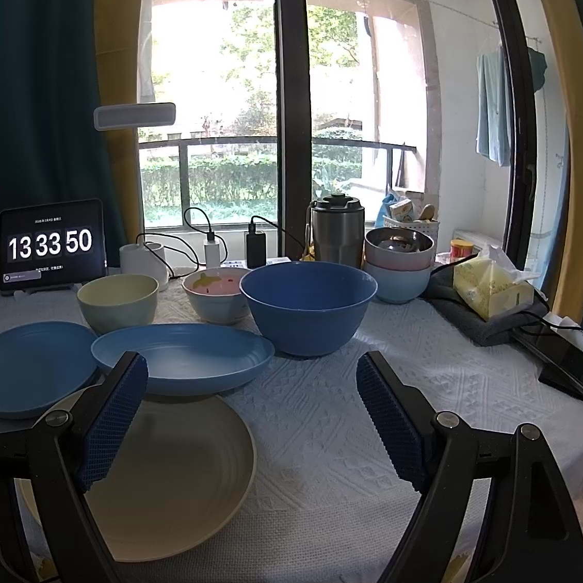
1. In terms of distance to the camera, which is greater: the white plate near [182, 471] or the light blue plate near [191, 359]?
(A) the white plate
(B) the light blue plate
(B)
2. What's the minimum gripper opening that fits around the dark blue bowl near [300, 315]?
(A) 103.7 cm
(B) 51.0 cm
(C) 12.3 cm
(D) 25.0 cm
(C)
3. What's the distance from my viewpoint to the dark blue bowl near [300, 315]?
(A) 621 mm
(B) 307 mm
(B)
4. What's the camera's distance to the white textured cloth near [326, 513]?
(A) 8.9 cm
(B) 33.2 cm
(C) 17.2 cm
(C)
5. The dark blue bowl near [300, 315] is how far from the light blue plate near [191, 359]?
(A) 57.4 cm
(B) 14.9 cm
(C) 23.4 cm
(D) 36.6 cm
(B)
